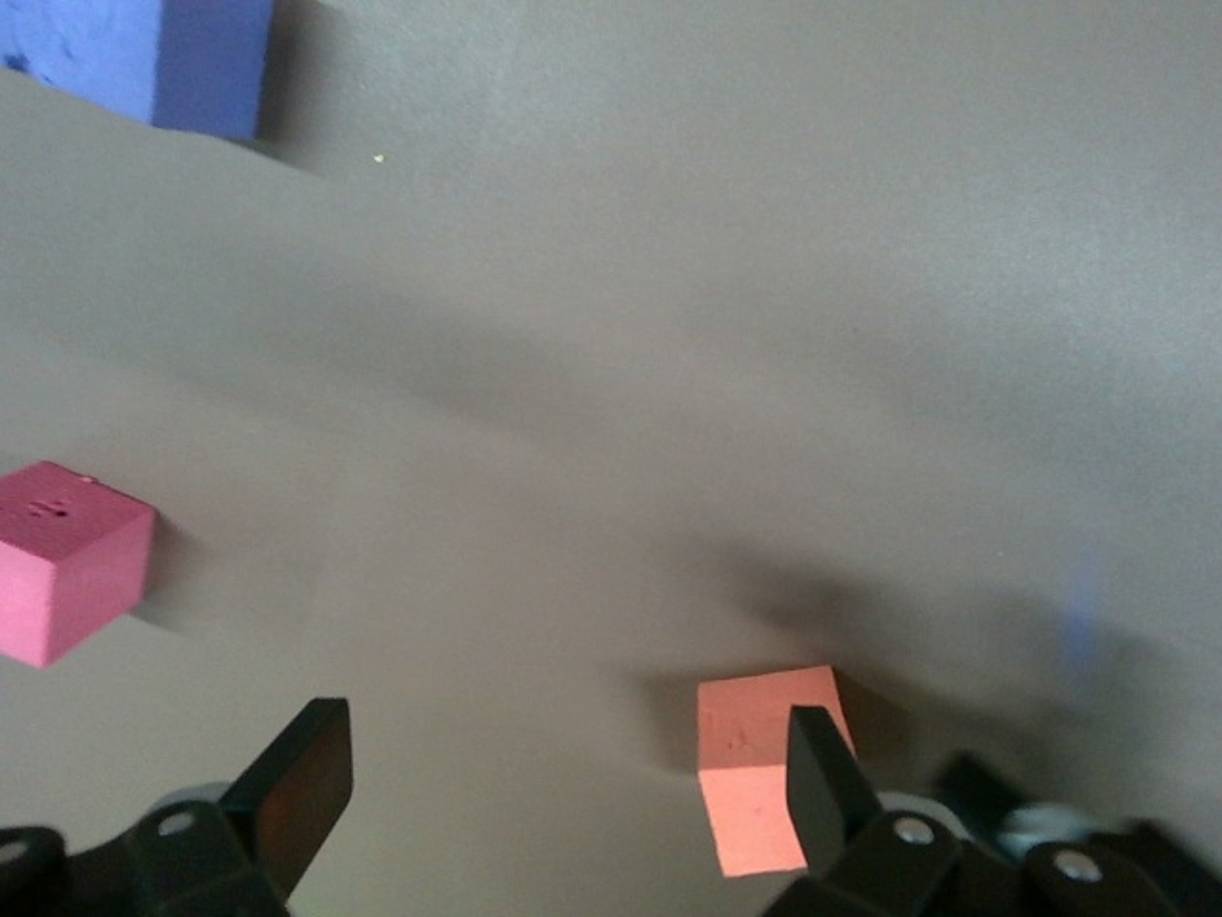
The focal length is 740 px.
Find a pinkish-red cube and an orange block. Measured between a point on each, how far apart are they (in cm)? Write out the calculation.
Pinkish-red cube: pixel (67, 556), depth ~ 31.4 cm
Orange block: pixel (764, 784), depth ~ 29.1 cm
Offset in the image plane ~ 30.6 cm
Depth offset = 31.4 - 29.1 = 2.3 cm
Total distance = sqrt(offset in the image plane**2 + depth offset**2) = sqrt(30.6**2 + 2.3**2) = 30.7 cm
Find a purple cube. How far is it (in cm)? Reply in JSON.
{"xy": [172, 60], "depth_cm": 23.9}
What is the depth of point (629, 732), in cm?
36.9
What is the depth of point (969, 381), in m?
0.29
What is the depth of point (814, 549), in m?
0.32
